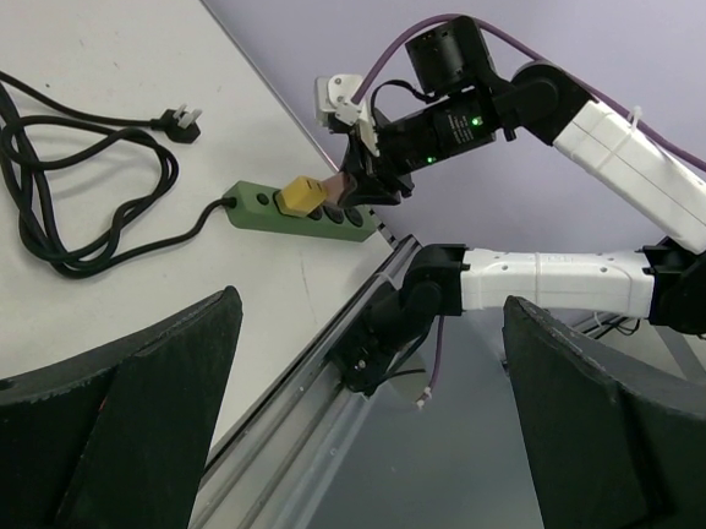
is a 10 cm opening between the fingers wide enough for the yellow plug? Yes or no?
Yes
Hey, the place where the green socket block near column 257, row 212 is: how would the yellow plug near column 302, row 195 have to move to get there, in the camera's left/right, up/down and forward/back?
Left: 4.7 cm; down: 2.0 cm; back: 1.4 cm
